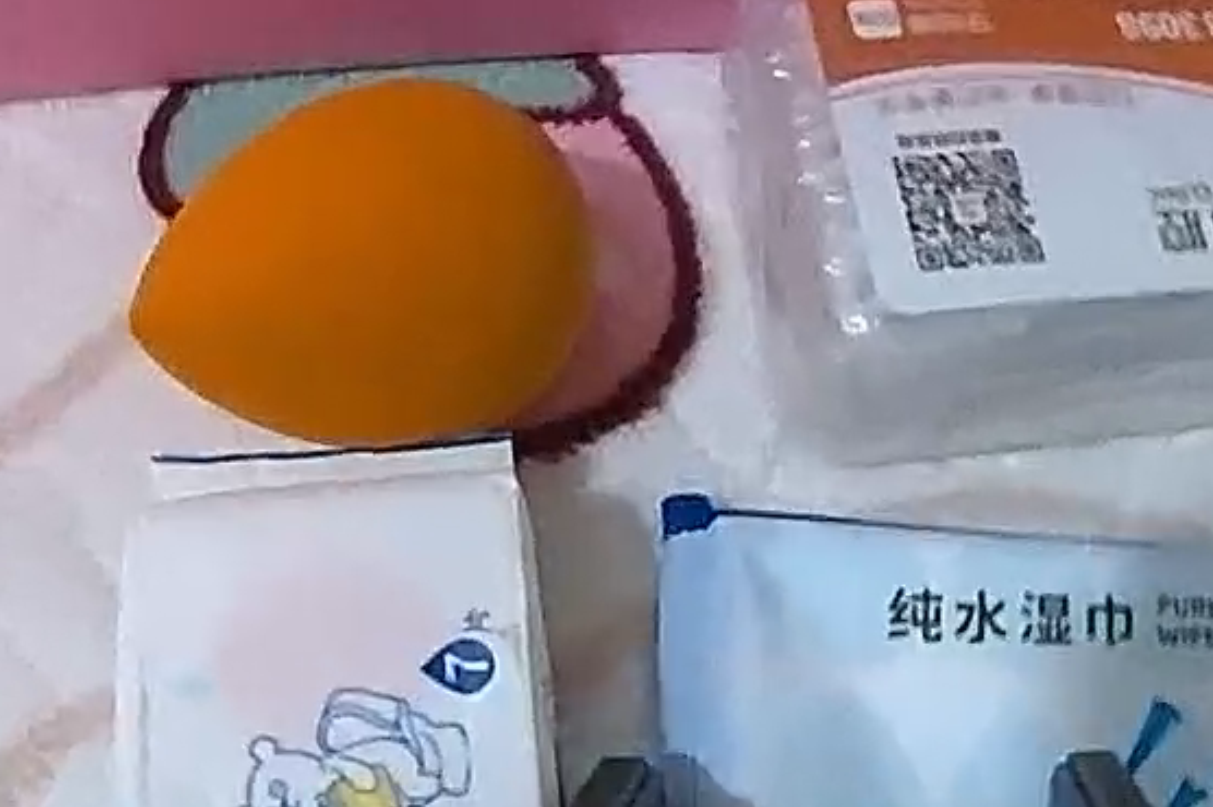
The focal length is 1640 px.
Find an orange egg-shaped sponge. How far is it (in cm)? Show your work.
Position in the image: (385, 271)
Edges: (296, 435), (469, 88)
Span in pixels = √((469 − 296)² + (435 − 88)²) = 388 px
True span ≈ 4.0 cm
Distance from the camera = focal length × true span ÷ span in pixels = 1640 × 4.0 ÷ 388 = 16.9 cm
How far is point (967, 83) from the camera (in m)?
0.185
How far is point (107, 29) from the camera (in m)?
0.182
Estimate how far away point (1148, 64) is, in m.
0.193
